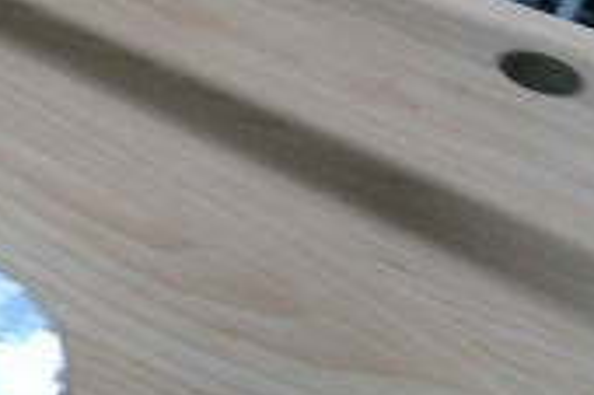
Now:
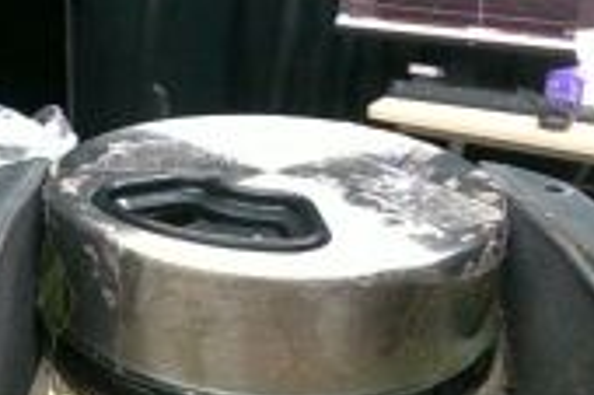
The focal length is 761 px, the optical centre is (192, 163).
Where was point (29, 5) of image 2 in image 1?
out of view
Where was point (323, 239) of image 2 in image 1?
moved
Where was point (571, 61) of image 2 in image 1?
out of view
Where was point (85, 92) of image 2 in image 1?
out of view
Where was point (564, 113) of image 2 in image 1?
out of view
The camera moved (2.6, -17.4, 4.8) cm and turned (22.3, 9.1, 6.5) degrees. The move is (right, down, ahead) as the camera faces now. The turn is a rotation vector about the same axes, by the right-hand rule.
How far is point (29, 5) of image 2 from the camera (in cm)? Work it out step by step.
In image 1: out of view, so can't triangulate
Estimated depth ≈ 141.3 cm
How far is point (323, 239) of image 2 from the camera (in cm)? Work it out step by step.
In image 1: it moved, so can't triangulate
Estimated depth ≈ 7.5 cm
